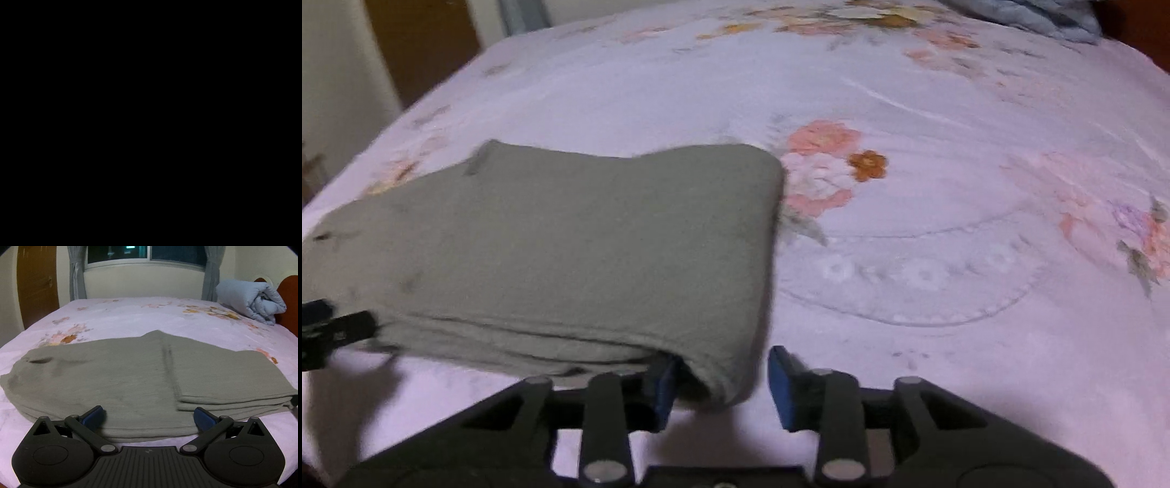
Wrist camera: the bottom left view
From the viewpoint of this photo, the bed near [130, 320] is 19.0 in away.
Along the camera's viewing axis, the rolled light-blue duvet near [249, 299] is 26.5 in out.
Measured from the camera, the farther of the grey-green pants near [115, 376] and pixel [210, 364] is pixel [210, 364].
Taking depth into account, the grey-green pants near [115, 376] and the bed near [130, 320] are 13.6 in apart.
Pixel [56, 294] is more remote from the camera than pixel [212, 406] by 45.6 in.
